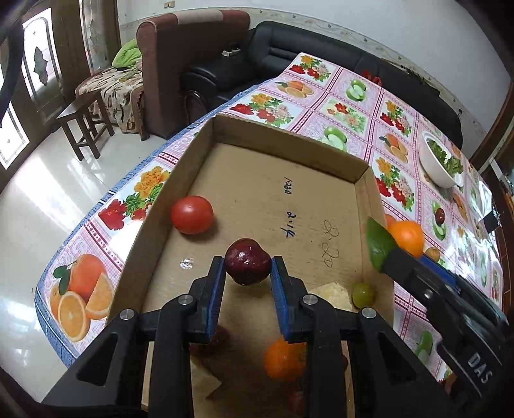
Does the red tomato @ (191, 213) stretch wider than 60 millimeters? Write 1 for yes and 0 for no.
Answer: 0
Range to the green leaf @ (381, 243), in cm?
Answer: Looks like 10.3 centimeters.
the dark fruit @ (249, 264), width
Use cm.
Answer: I'd estimate 2.9 centimeters.
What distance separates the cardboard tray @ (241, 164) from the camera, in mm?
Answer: 222 millimeters or so.
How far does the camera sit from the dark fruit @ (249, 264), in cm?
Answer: It's about 11.1 centimeters away.
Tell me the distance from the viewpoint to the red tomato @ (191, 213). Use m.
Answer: 0.149 meters.
